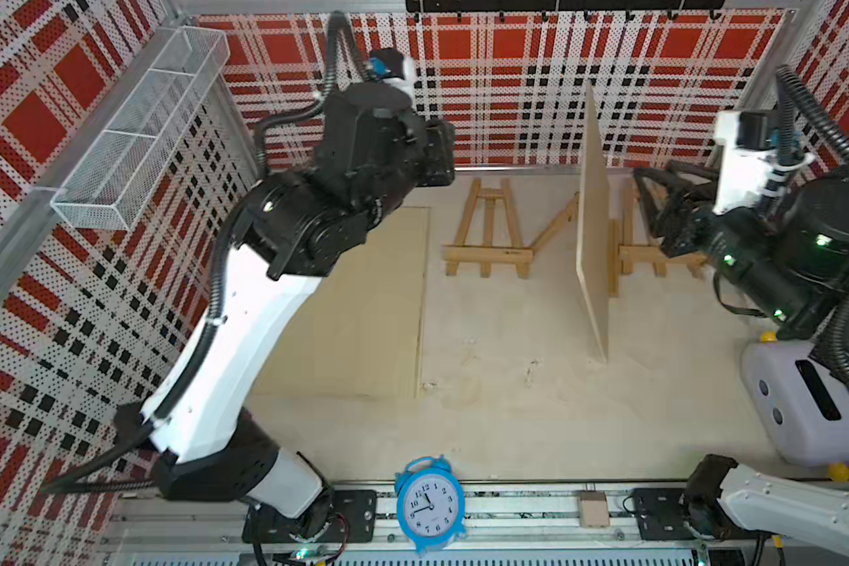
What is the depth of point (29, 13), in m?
0.626
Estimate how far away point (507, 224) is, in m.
1.139
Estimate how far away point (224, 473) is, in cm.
41.5
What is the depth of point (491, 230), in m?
1.122
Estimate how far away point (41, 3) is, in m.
0.642
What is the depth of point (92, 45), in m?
0.730
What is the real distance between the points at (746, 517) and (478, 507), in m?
0.384
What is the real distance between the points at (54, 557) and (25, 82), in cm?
63.6
